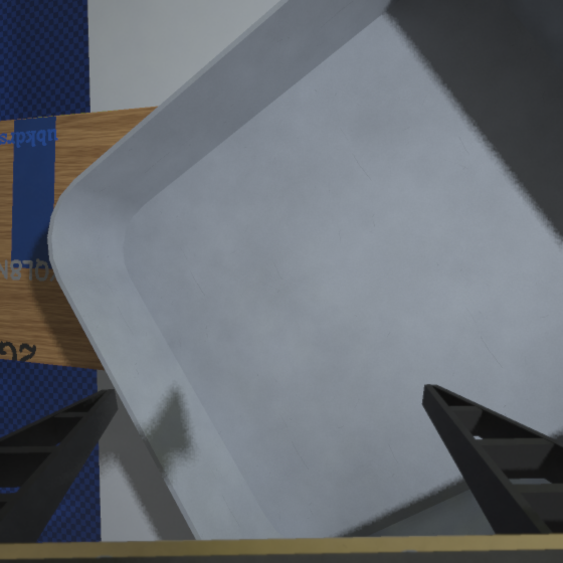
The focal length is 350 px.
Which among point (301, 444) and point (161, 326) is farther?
point (161, 326)

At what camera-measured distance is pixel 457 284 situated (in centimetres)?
21.0

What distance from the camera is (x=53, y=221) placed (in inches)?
8.05

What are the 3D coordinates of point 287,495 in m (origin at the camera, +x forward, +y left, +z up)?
(0.235, -0.004, -0.144)

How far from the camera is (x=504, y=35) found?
203 mm

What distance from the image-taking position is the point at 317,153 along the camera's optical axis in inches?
9.03

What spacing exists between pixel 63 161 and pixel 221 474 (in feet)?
0.870

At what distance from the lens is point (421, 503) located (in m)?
0.215

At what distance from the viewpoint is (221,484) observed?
22.0 centimetres

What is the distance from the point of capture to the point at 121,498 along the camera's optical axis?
270 millimetres

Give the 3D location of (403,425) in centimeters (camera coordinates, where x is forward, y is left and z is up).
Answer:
(21.7, -7.6, -9.0)

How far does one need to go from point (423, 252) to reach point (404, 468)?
0.441 ft

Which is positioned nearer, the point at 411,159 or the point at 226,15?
the point at 411,159

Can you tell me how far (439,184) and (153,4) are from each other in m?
0.247

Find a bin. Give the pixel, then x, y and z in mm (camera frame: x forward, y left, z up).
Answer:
[332, 262], at (227, -33, 12)

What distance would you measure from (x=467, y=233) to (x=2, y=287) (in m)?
0.360

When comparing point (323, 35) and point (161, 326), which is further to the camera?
point (161, 326)

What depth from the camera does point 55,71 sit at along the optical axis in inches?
52.62
